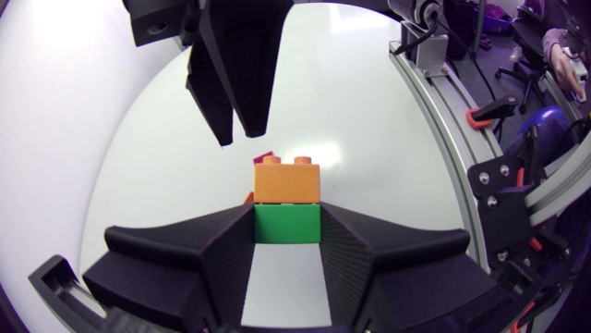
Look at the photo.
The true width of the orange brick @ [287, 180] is 19 mm.
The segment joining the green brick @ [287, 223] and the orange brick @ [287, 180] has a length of 21 mm.
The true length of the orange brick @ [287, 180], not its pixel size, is 32 mm.
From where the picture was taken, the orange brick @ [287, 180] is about 103 mm away.
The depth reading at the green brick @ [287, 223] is 98 mm.
